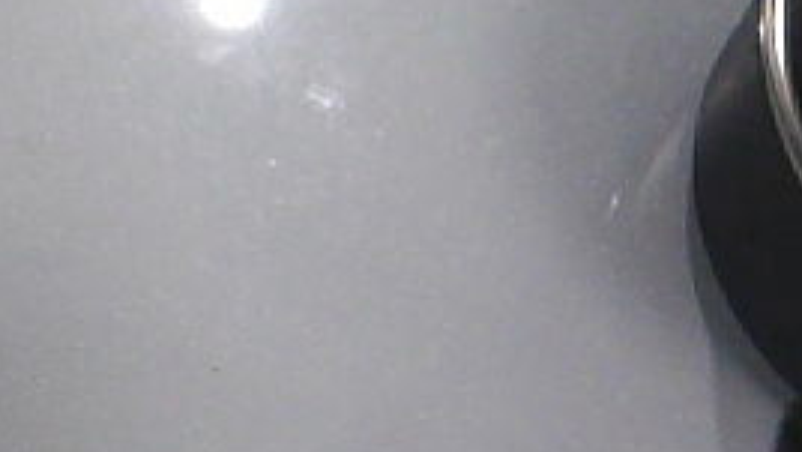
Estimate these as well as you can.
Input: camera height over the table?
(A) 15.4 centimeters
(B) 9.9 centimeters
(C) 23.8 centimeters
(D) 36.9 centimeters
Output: D
